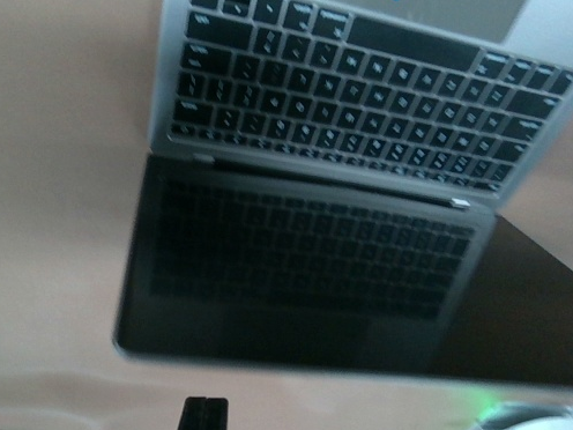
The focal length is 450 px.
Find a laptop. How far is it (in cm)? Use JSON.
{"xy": [374, 108], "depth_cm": 31.5}
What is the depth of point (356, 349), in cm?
18.6
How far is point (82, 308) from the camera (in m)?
0.43
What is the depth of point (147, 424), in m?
0.57
